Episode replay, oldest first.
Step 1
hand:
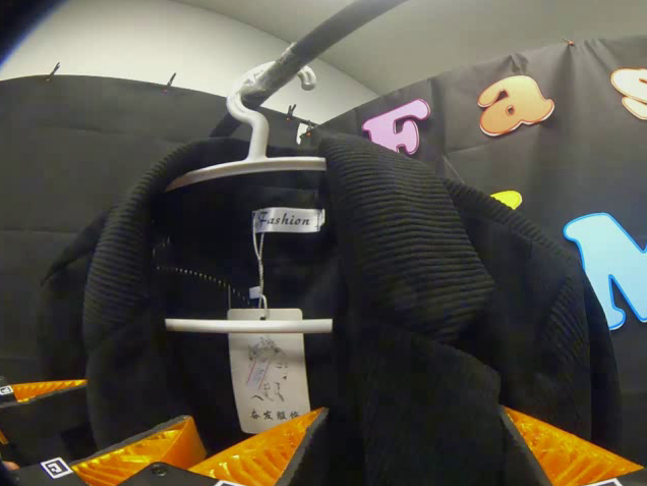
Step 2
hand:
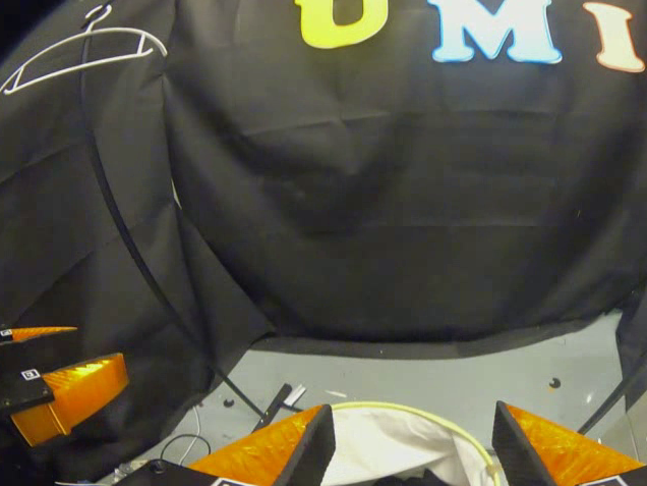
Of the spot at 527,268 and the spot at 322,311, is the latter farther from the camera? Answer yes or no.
yes
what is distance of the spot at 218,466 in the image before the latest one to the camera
3 inches
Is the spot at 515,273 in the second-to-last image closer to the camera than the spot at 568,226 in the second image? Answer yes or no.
yes
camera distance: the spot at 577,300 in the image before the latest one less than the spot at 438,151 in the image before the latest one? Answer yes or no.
yes
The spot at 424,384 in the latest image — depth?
39 inches
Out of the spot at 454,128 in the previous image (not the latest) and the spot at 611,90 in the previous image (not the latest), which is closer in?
the spot at 611,90 in the previous image (not the latest)
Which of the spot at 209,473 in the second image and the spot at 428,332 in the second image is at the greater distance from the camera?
the spot at 428,332 in the second image
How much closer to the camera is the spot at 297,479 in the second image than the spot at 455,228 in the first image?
2 inches
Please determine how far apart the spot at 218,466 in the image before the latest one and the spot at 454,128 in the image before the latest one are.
40 inches
